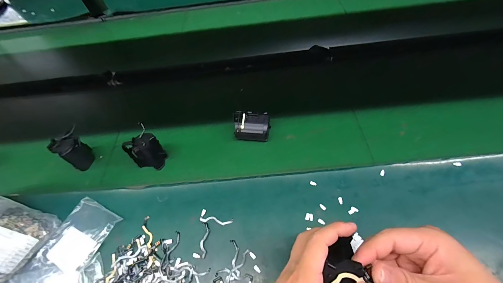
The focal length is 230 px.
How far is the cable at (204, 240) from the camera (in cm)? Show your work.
Edge pixels: (207, 222), (202, 258)
True size ≈ 5.5 cm
Apparent size = √((207 - 202)² + (258 - 222)²) = 36 px
Depth = focal length × true size / apparent size = 230 × 5.5 / 36 = 35.1 cm
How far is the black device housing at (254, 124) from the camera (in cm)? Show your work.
Edge pixels: (234, 126), (270, 126)
True size ≈ 7.1 cm
Apparent size = 270 - 234 = 36 px
Depth = focal length × true size / apparent size = 230 × 7.1 / 36 = 45.4 cm
